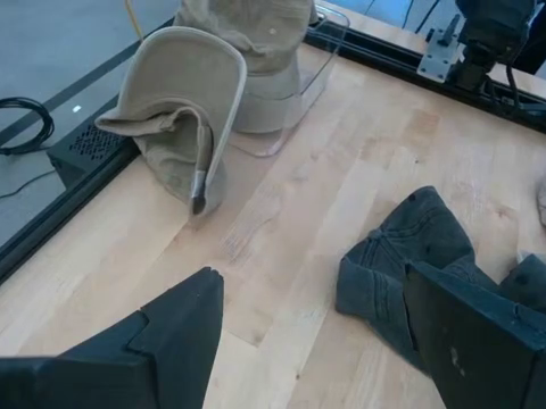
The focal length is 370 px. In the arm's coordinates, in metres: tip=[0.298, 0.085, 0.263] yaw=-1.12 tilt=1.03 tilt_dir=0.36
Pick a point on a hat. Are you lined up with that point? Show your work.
Hat: at (183, 85)
Spot straight below the gripper: below the image
Error right in the image ≈ -0.095 m
Error up in the image ≈ 0.325 m
Image right, in the arm's axes = (cos(yaw), sin(yaw)) = (cos(-1.12), sin(-1.12)) = (0.436, -0.900)
Image up, in the arm's axes = (-sin(yaw), cos(yaw)) = (0.900, 0.436)
Move = error right · image right + error up · image up = -0.095 · (0.436, -0.900) + 0.325 · (0.900, 0.436) = (0.251, 0.227) m
Goal = tip + move = (0.298, 0.085) + (0.251, 0.227) = (0.549, 0.312) m
Length of the move = √(0.251² + 0.227²) = 0.338 m
Lined up (within 0.02 m)? 0.338 ≥ 0.02, so no
